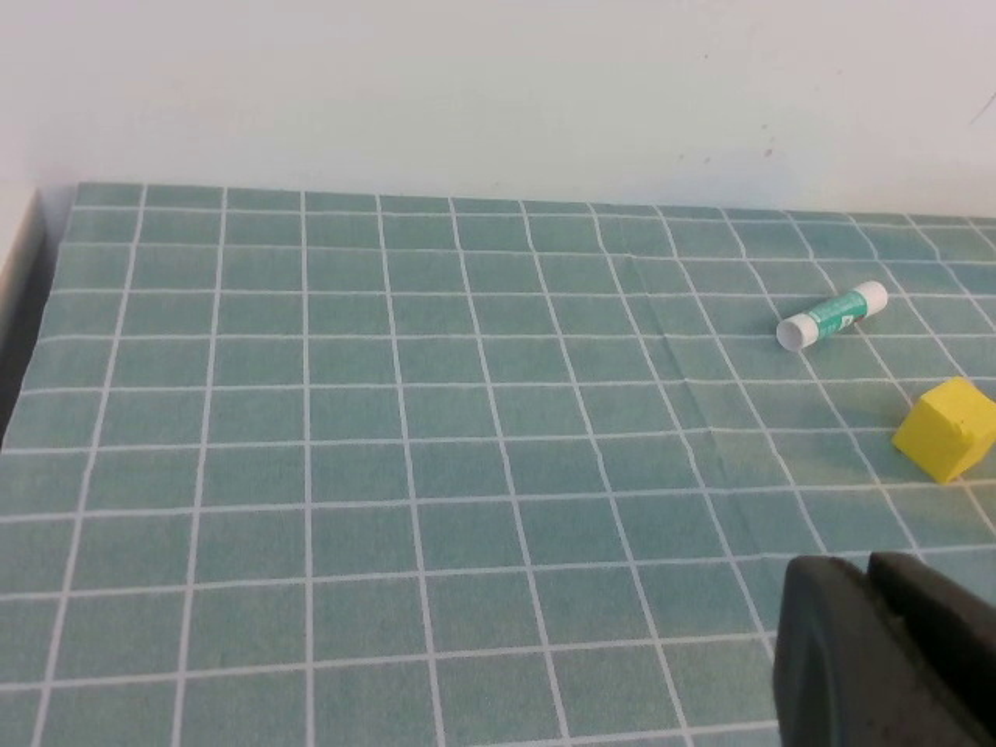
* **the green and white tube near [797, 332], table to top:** 2.0 cm
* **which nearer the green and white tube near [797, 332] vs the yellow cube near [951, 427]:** the yellow cube
